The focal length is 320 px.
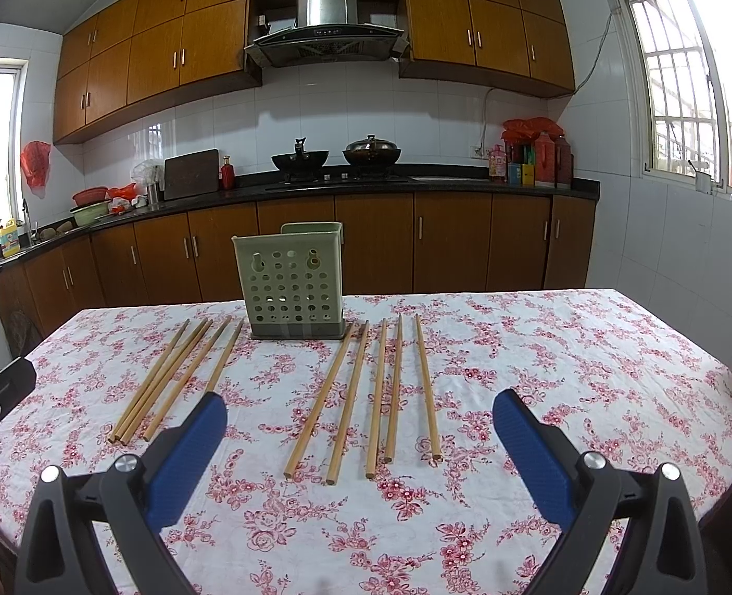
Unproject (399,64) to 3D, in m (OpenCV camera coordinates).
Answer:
(0.219, -1.509, 1.668)

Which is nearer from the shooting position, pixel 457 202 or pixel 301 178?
pixel 457 202

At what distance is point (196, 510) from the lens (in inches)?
6.88

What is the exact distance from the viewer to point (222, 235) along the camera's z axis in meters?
1.464

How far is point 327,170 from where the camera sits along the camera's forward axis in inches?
66.89

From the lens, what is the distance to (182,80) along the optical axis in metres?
1.282

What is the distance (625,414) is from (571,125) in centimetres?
215.9

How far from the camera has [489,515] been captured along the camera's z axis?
17.6 cm

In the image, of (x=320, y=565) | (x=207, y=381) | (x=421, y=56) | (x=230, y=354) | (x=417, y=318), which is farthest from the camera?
(x=421, y=56)

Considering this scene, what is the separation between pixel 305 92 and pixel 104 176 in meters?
1.690

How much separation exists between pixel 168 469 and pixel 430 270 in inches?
63.59

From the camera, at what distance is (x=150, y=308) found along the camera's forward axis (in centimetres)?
51.0

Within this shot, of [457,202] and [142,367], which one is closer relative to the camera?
[142,367]

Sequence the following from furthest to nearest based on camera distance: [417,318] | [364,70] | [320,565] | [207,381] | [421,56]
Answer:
1. [364,70]
2. [421,56]
3. [417,318]
4. [207,381]
5. [320,565]

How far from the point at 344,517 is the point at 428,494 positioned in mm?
63

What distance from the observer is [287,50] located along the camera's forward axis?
4.488 feet

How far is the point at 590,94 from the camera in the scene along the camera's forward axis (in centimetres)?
130.6

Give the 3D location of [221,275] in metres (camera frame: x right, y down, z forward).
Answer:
(-0.751, -0.116, 1.546)

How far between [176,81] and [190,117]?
428mm

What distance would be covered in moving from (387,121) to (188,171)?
1344 millimetres

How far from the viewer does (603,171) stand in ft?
4.599

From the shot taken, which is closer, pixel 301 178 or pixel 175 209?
pixel 175 209

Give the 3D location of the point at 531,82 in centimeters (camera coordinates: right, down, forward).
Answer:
(104.4, -136.1, 148.0)
